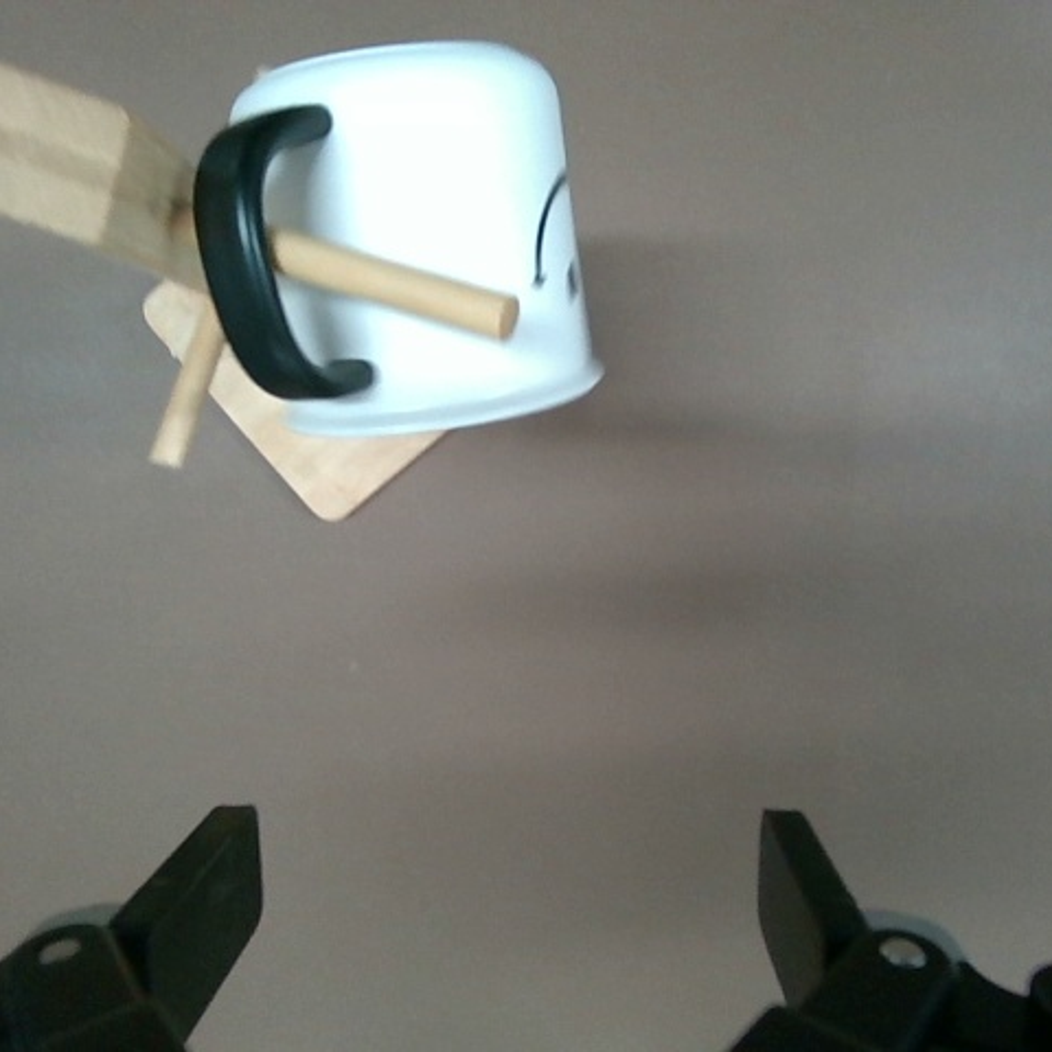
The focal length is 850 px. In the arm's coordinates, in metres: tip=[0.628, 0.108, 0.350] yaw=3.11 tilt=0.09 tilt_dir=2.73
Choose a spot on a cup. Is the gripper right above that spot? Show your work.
Cup: pixel (430, 229)
Going straight down, the gripper lands at: (498, 569)
Error right in the image ≈ -0.013 m
Error up in the image ≈ 0.124 m
Image right, in the arm's axes = (cos(yaw), sin(yaw)) = (cos(3.11), sin(3.11)) = (-1.000, 0.032)
Image up, in the arm's axes = (-sin(yaw), cos(yaw)) = (-0.032, -1.000)
Move = error right * image right + error up * image up = -0.013 * (-1.000, 0.032) + 0.124 * (-0.032, -1.000) = (0.009, -0.124) m
Target = tip + move = (0.628, 0.108) + (0.009, -0.124) = (0.637, -0.016) m
Length of the move = sqrt(0.009^2 + (-0.124)^2) = 0.124 m
Lined up (within 0.02 m)? 0.124 >= 0.02, so no
